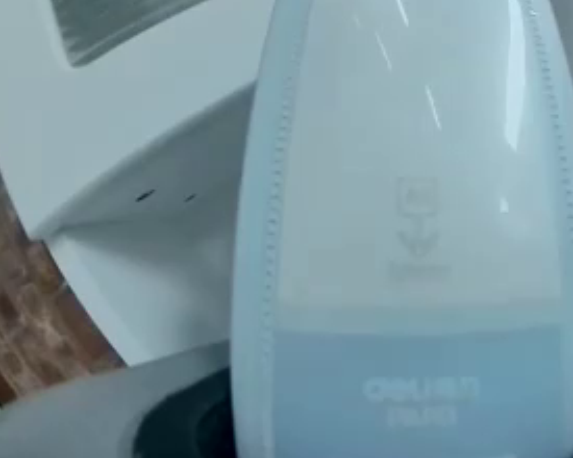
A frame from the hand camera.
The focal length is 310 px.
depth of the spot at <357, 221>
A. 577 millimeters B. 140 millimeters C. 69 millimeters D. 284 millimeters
C.
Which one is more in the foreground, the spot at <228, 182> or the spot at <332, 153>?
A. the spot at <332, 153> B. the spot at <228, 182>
A.
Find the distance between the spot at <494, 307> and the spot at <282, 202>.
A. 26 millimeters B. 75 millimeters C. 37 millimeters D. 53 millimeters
D.
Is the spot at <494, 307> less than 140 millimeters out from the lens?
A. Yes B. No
A.
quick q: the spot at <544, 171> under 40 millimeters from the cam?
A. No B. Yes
A.
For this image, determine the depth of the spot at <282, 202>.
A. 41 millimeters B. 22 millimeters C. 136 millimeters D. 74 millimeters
D.
